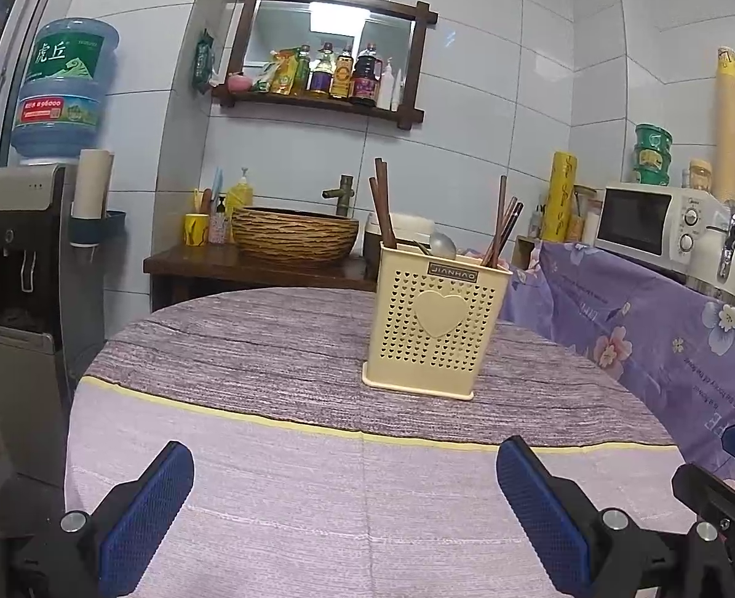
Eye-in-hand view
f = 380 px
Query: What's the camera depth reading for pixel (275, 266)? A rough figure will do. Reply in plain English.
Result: 98 centimeters or so.
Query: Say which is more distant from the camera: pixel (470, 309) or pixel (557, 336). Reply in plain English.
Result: Looks like pixel (557, 336).
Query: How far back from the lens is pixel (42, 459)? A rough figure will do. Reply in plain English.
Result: I'd estimate 72 centimeters.
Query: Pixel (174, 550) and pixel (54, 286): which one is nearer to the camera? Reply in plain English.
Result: It looks like pixel (174, 550) is nearer.
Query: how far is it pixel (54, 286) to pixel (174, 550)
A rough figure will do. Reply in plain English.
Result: Straight line: 84 centimeters.
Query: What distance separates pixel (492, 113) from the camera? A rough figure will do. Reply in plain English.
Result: Estimated at 136 centimeters.
